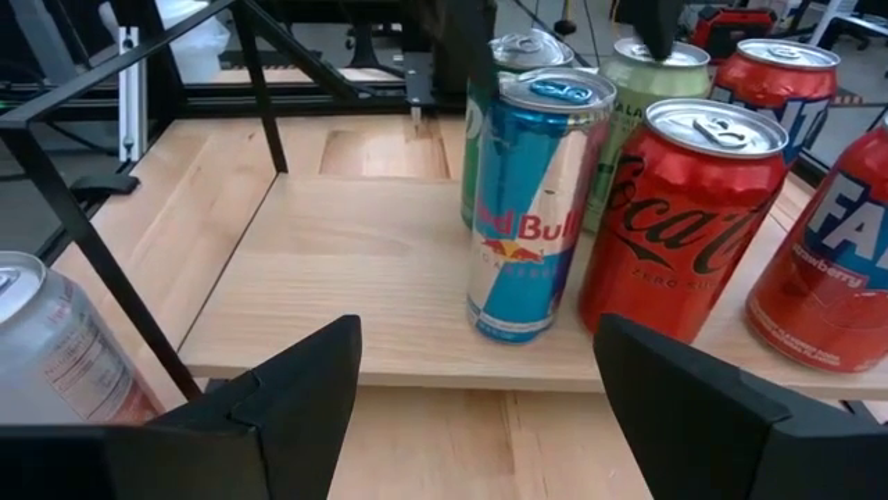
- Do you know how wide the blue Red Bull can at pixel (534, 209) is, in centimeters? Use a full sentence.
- From the image, the width of the blue Red Bull can at pixel (534, 209) is estimated at 4.9cm.
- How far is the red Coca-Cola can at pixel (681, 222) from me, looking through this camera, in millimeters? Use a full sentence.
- The red Coca-Cola can at pixel (681, 222) has a depth from the camera of 184mm.
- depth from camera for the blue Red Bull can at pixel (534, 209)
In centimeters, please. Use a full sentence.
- The blue Red Bull can at pixel (534, 209) has a depth from the camera of 19.2cm.
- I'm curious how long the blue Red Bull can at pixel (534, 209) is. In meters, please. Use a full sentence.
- The actual length of the blue Red Bull can at pixel (534, 209) is close to 0.138m.
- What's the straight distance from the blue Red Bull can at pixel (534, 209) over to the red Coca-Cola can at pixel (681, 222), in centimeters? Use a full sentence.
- distance from the blue Red Bull can at pixel (534, 209) to the red Coca-Cola can at pixel (681, 222) is roughly 6.0cm
